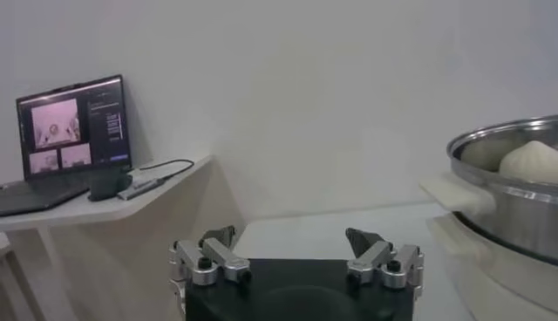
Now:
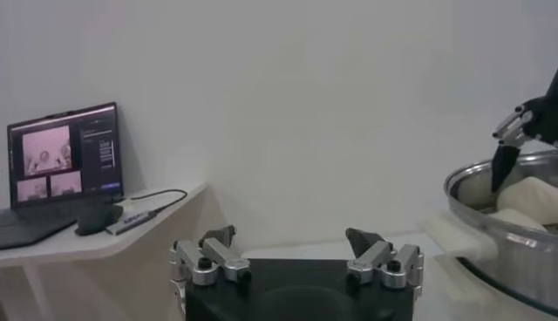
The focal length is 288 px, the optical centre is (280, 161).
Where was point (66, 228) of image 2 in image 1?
[79, 195]
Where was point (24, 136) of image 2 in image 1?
[33, 109]
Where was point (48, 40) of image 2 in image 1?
[51, 11]
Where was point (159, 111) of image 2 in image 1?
[164, 83]
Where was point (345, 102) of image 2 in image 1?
[351, 72]
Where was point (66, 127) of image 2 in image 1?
[74, 101]
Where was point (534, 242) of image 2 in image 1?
[533, 194]
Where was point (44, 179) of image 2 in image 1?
[54, 151]
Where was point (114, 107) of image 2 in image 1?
[120, 80]
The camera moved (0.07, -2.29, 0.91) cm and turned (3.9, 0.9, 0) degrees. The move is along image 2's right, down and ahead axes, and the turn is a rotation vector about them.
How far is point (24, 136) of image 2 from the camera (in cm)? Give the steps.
Match in image 1: (33, 109)
Lens distortion: small
Without the rotation = (33, 109) rotated by (-3.9, -0.9, 0) degrees = (28, 128)
Parallax in y = 128 − 136 = -8 px, too small to triangulate
Depth ≈ 83.4 cm
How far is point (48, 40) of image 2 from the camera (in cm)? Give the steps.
Match in image 1: (51, 11)
Lens distortion: small
Without the rotation = (51, 11) rotated by (-3.9, -0.9, 0) degrees = (51, 33)
Parallax in y = 33 − 40 = -7 px, too small to triangulate
Depth ≈ 80.6 cm
